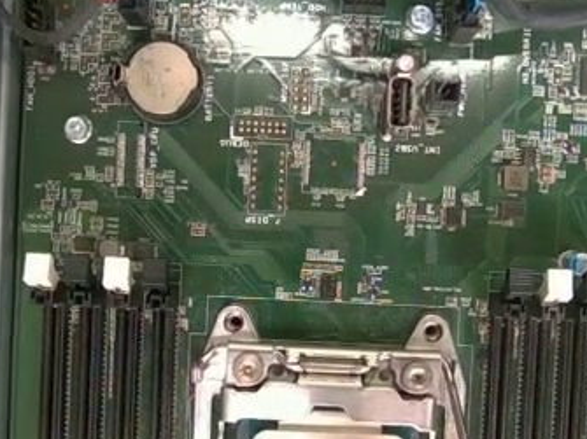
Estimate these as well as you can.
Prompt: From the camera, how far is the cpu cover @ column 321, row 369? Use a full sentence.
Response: Relative to the camera, the cpu cover @ column 321, row 369 sits at a depth of 18.7 cm.

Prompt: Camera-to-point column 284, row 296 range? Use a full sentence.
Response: Point column 284, row 296 has a depth from the camera of 19.5 cm.

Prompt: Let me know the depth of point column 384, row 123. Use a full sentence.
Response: Point column 384, row 123 has a depth from the camera of 19.7 cm.

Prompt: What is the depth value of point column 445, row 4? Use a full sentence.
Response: From the lens, point column 445, row 4 is about 20.1 cm away.

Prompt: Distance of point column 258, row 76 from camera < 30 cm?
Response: yes

